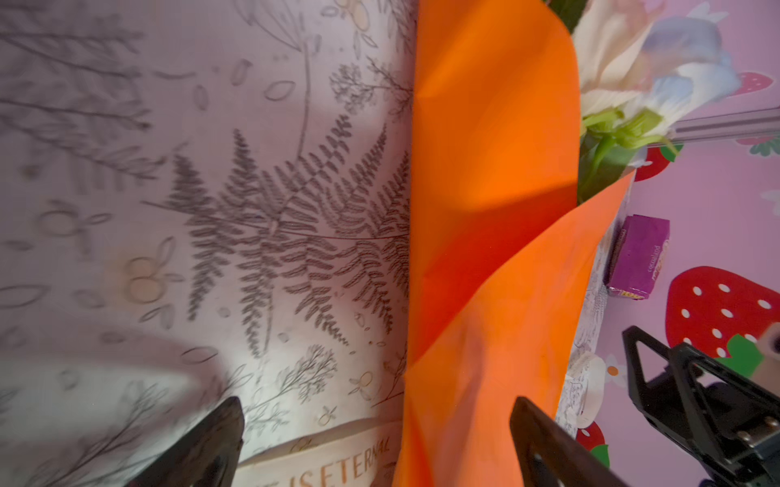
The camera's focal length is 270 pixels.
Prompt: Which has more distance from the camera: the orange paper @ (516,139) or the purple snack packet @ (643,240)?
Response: purple snack packet

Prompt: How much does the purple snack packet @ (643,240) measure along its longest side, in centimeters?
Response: 13.7

